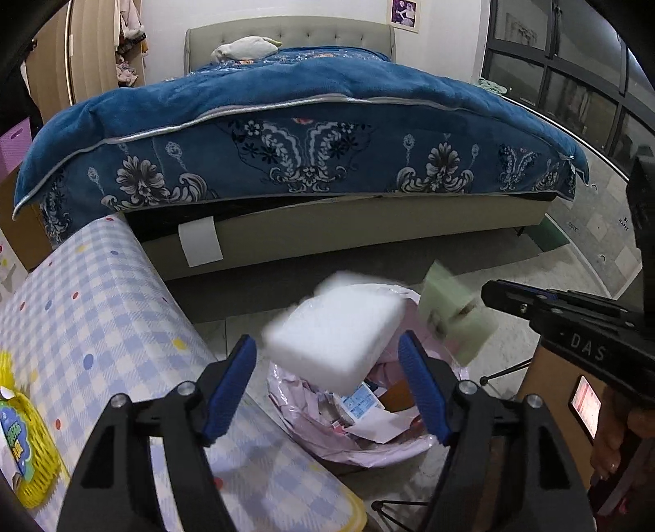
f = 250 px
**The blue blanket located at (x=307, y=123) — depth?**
roughly 0.35 meters

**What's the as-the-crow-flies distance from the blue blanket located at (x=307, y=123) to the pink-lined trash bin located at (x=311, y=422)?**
roughly 0.42 meters

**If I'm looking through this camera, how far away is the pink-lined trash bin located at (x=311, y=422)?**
roughly 0.26 meters

